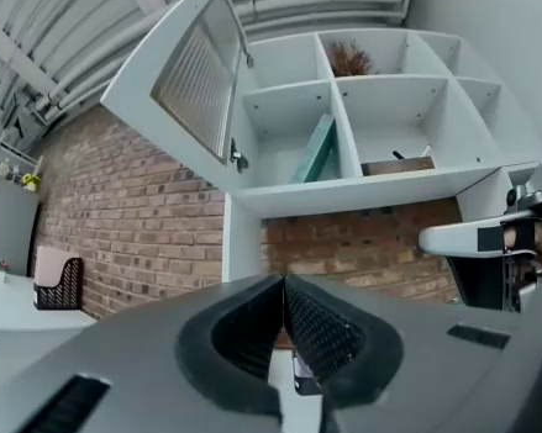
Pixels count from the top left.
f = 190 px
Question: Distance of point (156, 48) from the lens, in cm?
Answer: 16.6

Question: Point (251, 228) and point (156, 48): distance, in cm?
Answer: 44.7

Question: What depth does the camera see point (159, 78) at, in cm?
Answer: 18.6

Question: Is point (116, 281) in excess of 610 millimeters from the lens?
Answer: Yes

